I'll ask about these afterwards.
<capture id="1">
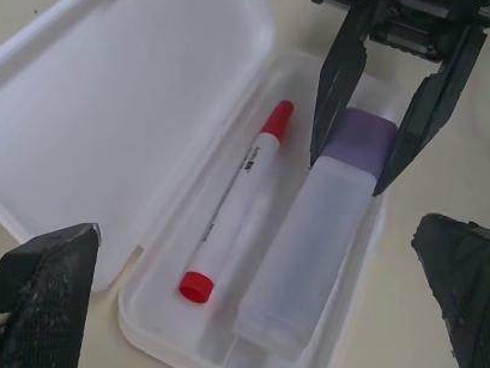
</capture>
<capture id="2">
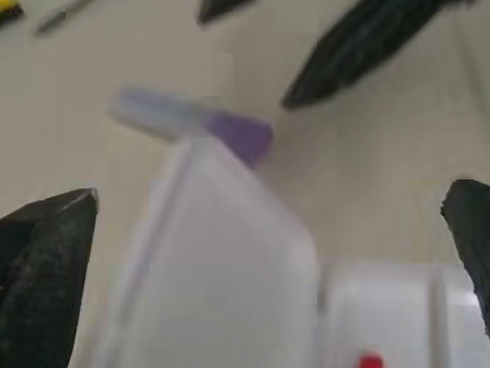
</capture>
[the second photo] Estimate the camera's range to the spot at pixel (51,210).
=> Maybe 3.3 inches.
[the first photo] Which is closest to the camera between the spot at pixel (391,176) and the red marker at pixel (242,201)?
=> The spot at pixel (391,176), by the look of it.
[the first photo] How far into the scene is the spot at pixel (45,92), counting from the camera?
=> 6.3 inches.
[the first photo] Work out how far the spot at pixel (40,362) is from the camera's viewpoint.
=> 2.7 inches from the camera.
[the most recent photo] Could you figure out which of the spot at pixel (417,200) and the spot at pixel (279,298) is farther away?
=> The farther one is the spot at pixel (417,200).
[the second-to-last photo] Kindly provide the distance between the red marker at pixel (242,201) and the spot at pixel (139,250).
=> Looks like 2.2 inches.
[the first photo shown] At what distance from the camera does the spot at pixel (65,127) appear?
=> The depth is 6.6 inches.
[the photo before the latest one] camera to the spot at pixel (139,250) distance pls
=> Roughly 8.3 inches.
